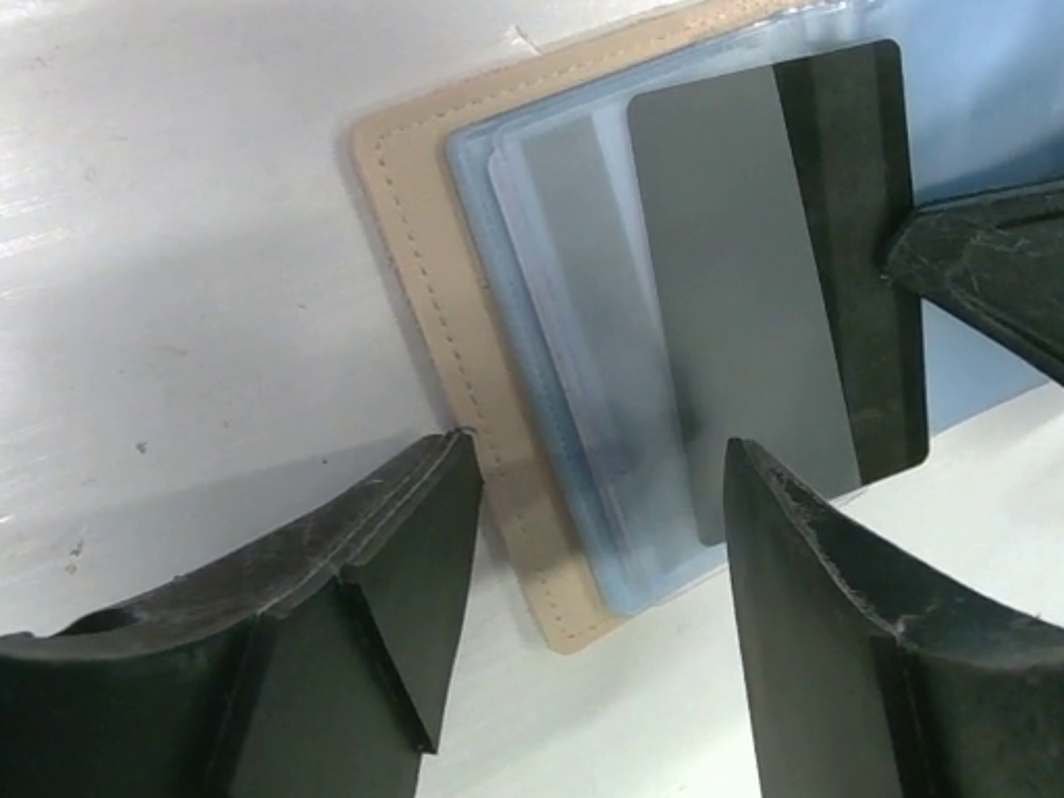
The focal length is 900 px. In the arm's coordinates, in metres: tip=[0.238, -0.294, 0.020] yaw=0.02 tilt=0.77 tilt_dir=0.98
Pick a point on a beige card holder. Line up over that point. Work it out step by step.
Beige card holder: pixel (400, 136)
Where the gripper would land: (567, 434)
Offset right in the picture ≈ -0.025 m
Offset up in the picture ≈ 0.052 m
Picture right, in the arm's axes = (cos(yaw), sin(yaw)) = (cos(0.02), sin(0.02)) = (1.000, 0.020)
Picture up, in the arm's axes = (-sin(yaw), cos(yaw)) = (-0.020, 1.000)
Move = offset right × picture right + offset up × picture up = -0.025 × (1.000, 0.020) + 0.052 × (-0.020, 1.000) = (-0.026, 0.051) m
Goal = tip + move = (0.238, -0.294) + (-0.026, 0.051) = (0.212, -0.243) m
Distance to move = √((-0.026)² + 0.051²) = 0.057 m
Lined up before moving (within 0.02 m)? 0.057 ≥ 0.02, so no
